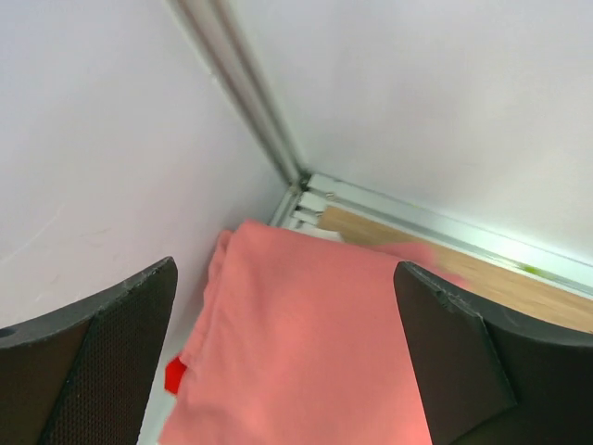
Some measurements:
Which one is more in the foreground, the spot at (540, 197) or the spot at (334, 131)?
spot at (540, 197)
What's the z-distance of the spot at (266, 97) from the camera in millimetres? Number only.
362
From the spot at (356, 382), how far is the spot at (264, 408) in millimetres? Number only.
82
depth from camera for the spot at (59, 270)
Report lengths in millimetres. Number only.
254
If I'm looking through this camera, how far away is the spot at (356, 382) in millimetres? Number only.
308
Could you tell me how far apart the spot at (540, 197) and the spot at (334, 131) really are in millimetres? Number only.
197
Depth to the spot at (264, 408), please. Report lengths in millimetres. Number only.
313
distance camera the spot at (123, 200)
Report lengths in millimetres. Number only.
280
